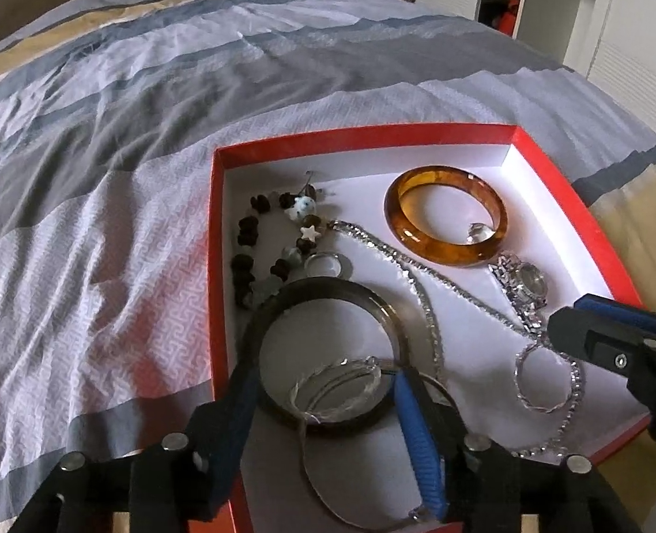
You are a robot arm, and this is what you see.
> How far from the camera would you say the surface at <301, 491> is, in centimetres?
about 12.0cm
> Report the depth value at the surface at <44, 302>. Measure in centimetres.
about 16.6cm
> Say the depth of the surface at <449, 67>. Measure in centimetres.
about 35.2cm
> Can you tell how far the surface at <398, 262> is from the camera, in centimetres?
about 18.8cm
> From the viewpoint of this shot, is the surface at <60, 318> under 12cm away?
nope
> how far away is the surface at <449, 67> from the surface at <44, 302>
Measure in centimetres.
about 44.5cm
